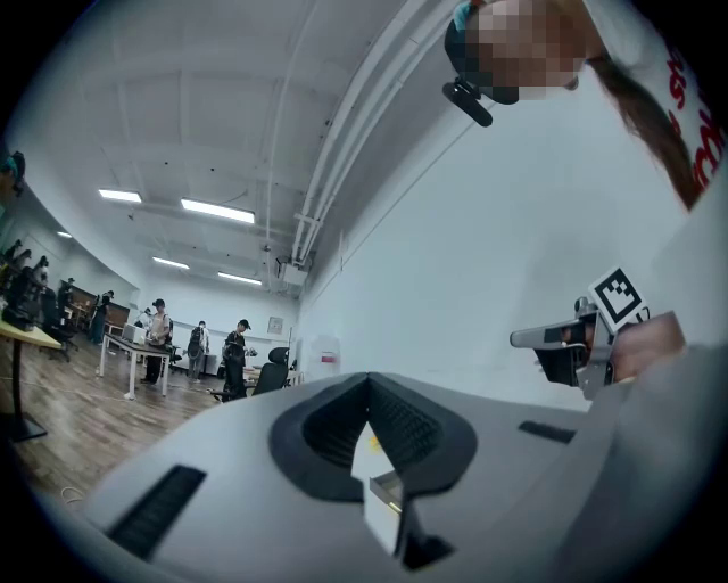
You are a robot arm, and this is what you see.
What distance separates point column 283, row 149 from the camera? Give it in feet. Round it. The depth is 6 ft.
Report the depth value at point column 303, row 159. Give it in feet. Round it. Maybe 7 ft.
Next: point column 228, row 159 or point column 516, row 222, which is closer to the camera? Point column 516, row 222 is closer.
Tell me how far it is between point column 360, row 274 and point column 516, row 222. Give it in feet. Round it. Looks like 4 ft.
